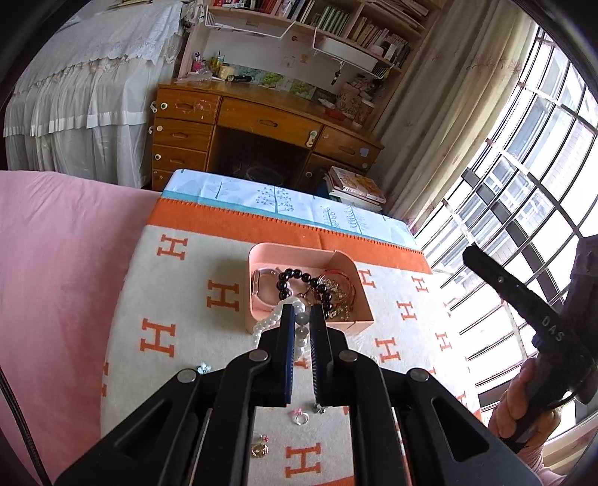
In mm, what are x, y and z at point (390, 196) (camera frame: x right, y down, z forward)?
(436, -269, 1003)

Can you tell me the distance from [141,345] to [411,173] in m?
1.06

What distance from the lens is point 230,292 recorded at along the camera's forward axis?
1.037 feet

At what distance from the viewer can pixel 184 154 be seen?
3.337ft

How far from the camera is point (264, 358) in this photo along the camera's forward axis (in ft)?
0.25

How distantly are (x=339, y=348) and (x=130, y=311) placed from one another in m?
0.28

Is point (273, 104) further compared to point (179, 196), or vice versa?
point (273, 104)

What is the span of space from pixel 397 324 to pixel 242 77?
146.4cm

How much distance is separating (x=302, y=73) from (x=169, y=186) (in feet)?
4.28

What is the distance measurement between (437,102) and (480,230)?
0.59 meters

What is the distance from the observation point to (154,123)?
0.85m

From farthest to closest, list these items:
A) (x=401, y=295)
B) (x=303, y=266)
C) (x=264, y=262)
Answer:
(x=401, y=295) > (x=303, y=266) > (x=264, y=262)

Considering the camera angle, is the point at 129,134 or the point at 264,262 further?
the point at 129,134

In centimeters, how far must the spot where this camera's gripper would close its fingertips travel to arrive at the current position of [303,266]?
26.3

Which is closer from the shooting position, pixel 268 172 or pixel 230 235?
pixel 230 235

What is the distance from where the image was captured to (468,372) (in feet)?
1.18

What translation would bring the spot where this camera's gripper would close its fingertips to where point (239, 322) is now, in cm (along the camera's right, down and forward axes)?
(-7.8, 5.7, 16.1)

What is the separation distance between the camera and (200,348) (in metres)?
0.25

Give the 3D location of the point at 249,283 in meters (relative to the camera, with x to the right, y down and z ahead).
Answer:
(-0.061, 0.038, 0.285)

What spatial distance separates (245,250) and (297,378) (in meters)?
0.22

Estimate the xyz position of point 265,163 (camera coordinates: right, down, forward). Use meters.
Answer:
(-0.207, -0.585, 1.412)

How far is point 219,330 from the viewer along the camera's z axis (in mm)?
274

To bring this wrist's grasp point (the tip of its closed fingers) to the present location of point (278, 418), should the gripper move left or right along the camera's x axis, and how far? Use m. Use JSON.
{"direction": "left", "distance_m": 0.023}

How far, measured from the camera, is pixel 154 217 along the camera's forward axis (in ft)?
1.13

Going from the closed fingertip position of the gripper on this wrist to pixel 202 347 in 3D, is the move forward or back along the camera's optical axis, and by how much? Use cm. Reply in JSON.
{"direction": "forward", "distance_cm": 12.0}

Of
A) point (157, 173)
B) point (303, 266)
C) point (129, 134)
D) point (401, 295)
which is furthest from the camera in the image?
point (157, 173)

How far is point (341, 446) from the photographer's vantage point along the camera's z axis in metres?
0.22
